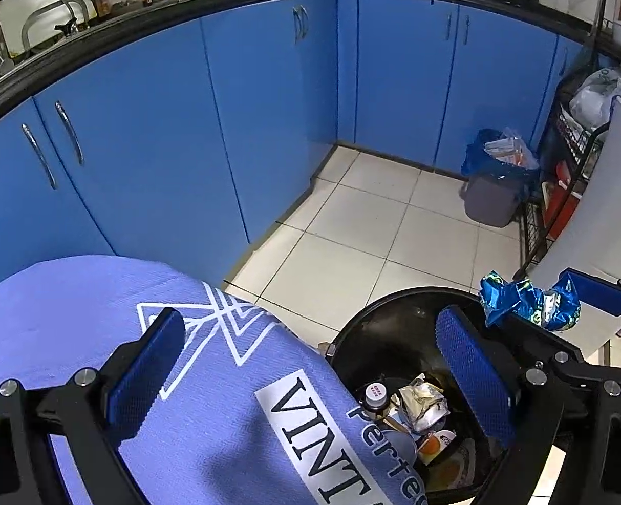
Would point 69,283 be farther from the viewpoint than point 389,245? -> No.
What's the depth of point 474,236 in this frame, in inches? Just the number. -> 41.5
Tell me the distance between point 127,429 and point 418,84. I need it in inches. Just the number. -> 49.6
